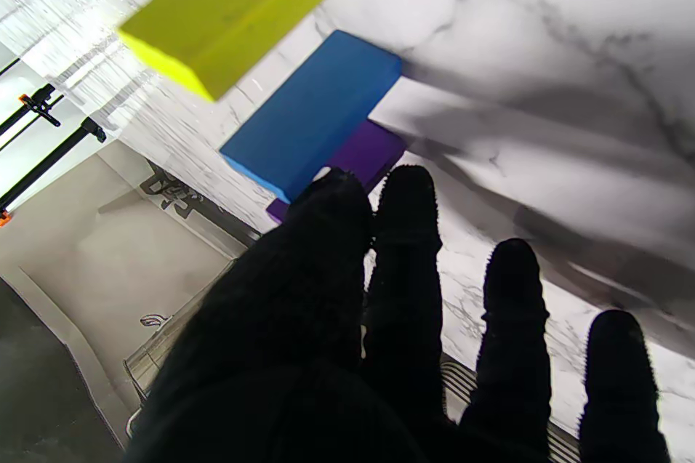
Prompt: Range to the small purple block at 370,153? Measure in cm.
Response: 12.7

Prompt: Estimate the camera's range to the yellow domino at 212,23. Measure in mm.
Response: 62

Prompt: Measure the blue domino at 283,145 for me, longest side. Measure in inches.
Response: 1.7

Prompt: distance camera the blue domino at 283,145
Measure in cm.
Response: 9.2

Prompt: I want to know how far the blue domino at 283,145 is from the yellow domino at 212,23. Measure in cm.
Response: 3.3

